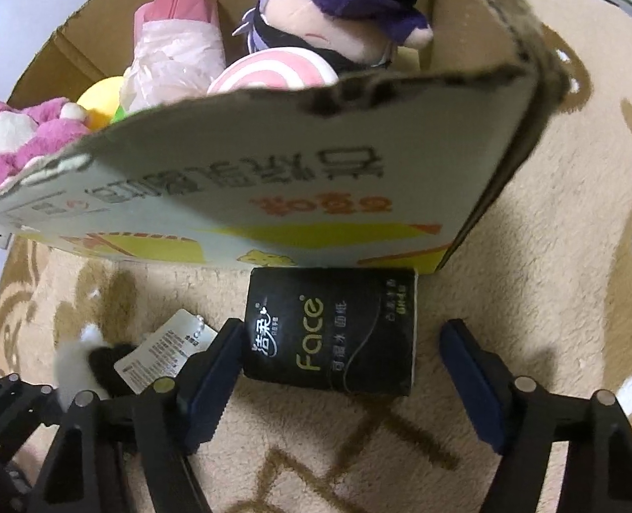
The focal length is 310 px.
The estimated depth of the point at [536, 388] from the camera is 0.063 metres.
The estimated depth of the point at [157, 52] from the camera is 0.104 metres.
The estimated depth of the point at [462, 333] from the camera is 0.095 metres.
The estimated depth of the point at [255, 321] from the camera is 0.114 metres.
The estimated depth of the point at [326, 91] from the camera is 0.025 metres.
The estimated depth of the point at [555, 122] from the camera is 0.114 metres.
